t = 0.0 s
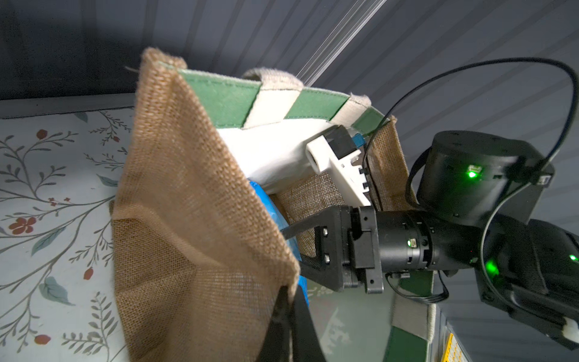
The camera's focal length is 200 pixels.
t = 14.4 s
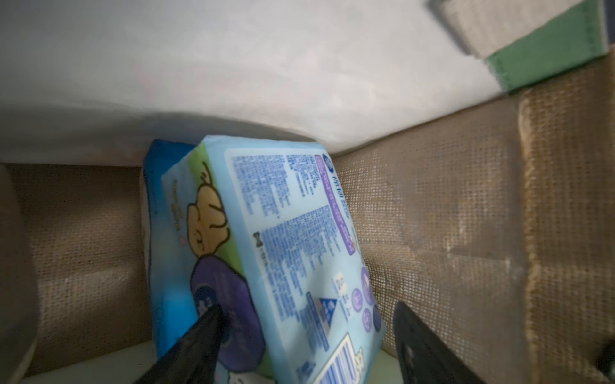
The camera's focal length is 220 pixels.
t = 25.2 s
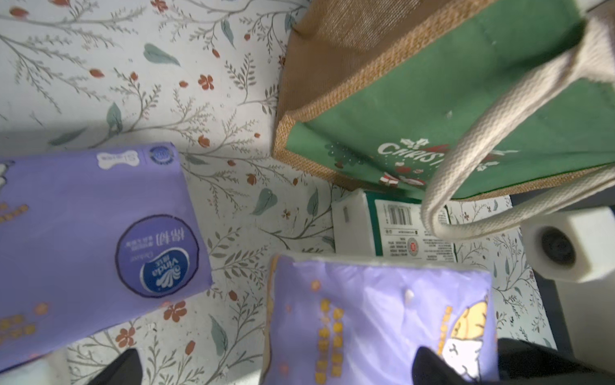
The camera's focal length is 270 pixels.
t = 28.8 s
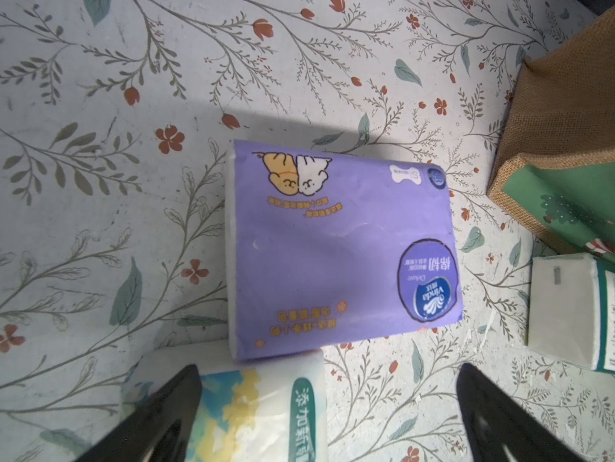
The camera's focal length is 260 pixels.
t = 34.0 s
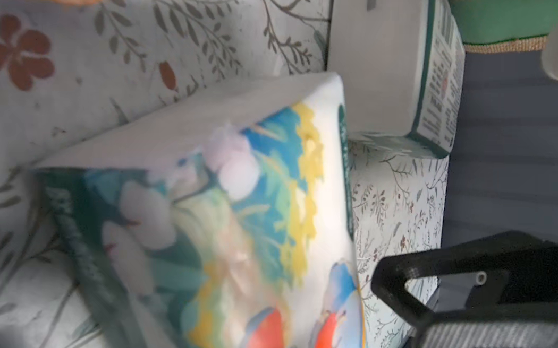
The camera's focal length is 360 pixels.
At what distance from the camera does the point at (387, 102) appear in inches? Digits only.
8.0

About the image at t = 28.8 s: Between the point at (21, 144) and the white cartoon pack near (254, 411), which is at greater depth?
point at (21, 144)

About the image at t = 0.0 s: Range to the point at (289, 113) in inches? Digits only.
5.8

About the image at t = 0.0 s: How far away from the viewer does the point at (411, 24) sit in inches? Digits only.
17.3

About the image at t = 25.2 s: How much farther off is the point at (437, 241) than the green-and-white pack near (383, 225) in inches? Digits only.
1.7

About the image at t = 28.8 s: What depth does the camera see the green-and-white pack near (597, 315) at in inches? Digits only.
7.8

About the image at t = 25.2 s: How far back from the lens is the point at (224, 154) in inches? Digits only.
10.2

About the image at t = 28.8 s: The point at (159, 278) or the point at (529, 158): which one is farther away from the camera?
point at (529, 158)

